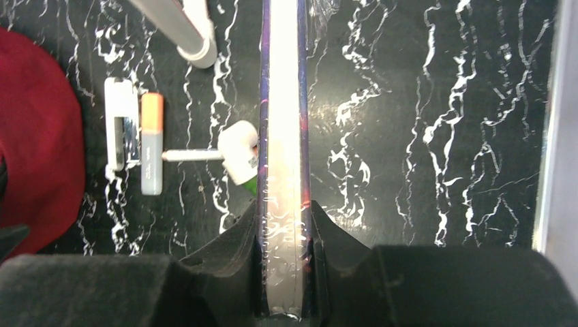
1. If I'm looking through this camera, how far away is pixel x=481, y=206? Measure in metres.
~0.362 metres
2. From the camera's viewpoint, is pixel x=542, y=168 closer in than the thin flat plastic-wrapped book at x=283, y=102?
No
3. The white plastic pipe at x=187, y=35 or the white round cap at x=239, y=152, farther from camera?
The white round cap
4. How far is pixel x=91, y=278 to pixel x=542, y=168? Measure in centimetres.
~46.5 centimetres
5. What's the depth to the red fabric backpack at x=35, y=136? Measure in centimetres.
~28.4 centimetres
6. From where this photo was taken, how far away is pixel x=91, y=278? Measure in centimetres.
~3.2 centimetres
